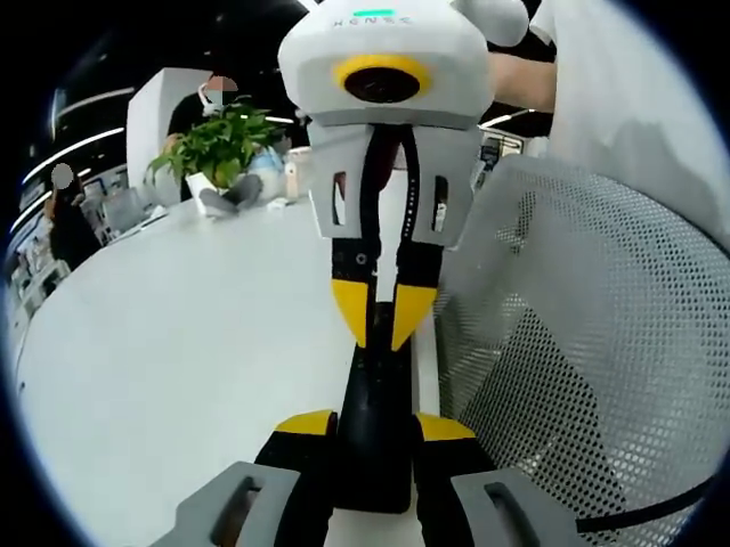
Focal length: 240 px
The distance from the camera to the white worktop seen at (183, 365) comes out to 14.0 centimeters.
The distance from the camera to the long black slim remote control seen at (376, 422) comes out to 10.1 centimeters.
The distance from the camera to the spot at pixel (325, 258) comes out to 29.5 centimeters.
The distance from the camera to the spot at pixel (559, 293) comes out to 14.3 centimeters.
